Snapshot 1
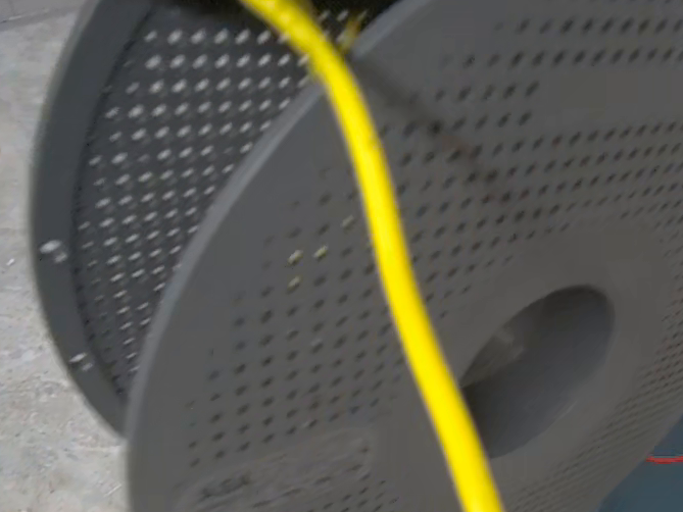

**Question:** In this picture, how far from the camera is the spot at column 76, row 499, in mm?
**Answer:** 419 millimeters

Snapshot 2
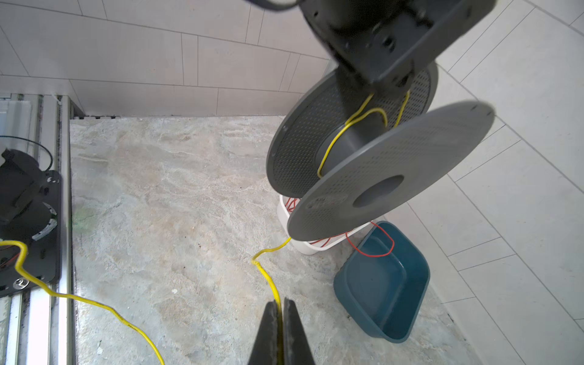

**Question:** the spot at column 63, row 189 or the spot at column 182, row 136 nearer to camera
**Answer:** The spot at column 63, row 189

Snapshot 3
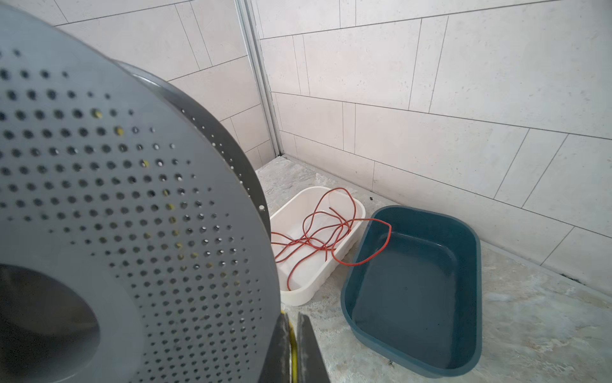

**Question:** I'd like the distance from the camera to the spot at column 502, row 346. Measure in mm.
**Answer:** 290 millimeters

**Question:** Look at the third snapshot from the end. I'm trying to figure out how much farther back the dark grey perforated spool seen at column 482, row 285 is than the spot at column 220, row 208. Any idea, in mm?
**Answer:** 32 millimeters

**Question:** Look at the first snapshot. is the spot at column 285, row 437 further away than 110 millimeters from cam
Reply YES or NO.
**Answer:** YES

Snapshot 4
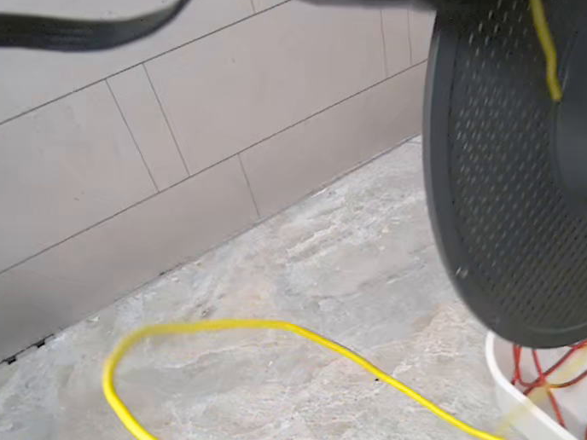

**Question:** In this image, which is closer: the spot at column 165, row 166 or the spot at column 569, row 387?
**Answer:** The spot at column 569, row 387

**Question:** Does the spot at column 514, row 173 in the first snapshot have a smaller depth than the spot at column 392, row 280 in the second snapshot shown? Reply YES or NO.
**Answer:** YES

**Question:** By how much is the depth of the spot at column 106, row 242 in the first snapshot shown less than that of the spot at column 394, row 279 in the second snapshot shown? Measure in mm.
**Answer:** 348 millimeters

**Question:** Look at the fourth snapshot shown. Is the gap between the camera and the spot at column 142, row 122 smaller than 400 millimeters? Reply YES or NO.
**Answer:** NO

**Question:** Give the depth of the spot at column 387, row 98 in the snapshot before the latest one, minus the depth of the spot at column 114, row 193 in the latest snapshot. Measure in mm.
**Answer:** -212 millimeters

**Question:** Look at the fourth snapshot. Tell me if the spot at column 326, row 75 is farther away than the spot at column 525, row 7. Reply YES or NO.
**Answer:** YES

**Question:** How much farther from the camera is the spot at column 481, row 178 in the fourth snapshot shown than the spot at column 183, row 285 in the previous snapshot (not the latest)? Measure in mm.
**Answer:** 105 millimeters

